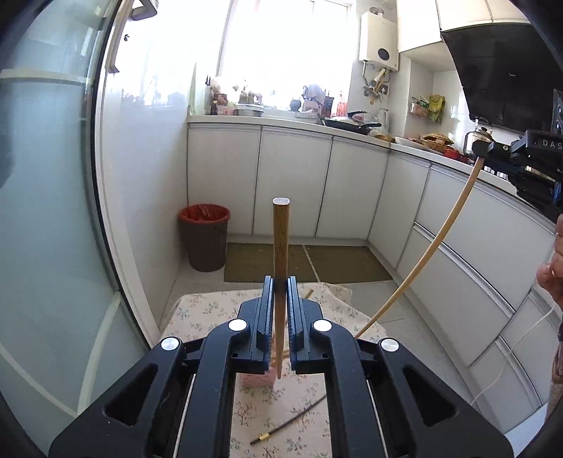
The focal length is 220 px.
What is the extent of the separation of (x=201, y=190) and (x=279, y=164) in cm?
46.9

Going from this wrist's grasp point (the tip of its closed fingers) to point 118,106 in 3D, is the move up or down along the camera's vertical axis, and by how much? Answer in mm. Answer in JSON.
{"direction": "up", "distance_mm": 239}

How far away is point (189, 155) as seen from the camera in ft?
3.518

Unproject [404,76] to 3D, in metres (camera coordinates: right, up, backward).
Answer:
(0.997, 1.248, -1.219)

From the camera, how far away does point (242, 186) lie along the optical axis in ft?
3.931

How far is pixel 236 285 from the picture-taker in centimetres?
104.4

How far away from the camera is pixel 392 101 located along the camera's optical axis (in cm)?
144.9

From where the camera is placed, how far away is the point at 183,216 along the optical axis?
0.984m

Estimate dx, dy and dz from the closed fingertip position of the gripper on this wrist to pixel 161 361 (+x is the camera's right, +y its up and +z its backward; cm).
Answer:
(-3.9, -0.8, 7.7)

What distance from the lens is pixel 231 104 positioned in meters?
1.439

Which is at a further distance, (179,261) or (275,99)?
(275,99)

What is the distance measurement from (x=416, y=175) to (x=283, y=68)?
4.411 ft

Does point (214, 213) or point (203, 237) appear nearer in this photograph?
point (203, 237)

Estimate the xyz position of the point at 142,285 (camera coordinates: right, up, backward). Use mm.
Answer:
(-480, -189, -621)

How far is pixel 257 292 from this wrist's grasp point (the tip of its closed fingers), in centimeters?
52.9

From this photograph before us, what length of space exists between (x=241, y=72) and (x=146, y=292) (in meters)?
1.708

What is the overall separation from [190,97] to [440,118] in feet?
5.818

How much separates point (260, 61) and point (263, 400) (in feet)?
6.705

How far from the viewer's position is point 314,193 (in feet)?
4.183

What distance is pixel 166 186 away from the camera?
832mm

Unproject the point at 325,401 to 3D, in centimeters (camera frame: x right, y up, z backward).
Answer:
(9.3, -36.3, -34.8)

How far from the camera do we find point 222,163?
3.680 feet

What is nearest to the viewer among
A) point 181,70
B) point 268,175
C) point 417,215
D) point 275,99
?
point 181,70

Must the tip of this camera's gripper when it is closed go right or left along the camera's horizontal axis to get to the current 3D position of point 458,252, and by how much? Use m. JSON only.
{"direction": "right", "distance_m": 0.758}

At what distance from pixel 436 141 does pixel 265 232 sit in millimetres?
1314

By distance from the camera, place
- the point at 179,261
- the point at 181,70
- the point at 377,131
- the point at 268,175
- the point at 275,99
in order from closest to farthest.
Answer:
the point at 181,70 < the point at 179,261 < the point at 268,175 < the point at 377,131 < the point at 275,99

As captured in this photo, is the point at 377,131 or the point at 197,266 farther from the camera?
the point at 377,131
